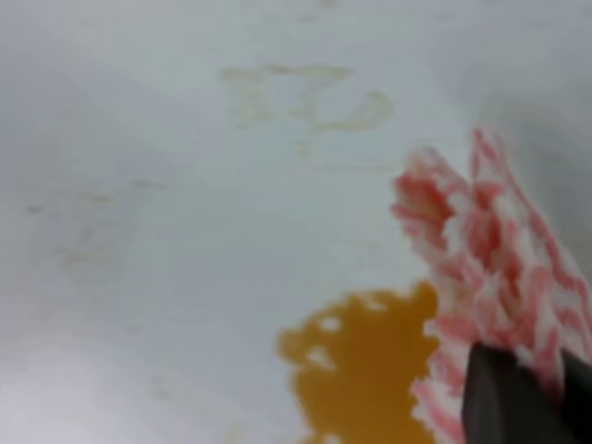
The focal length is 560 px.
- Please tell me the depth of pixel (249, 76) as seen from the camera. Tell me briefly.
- That's 9.0 inches.
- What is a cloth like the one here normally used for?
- It is normally used for wiping up spills and cleaning surfaces.
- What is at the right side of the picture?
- It is a crumpled red-and-white cloth.
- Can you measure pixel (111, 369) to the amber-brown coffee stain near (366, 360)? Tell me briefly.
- approx 4.1 inches
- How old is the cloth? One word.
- Unknown
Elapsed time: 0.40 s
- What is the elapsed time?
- The elapsed time is 0.40 s.
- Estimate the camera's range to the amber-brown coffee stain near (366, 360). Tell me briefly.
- It's roughly 8.4 inches from the lens.
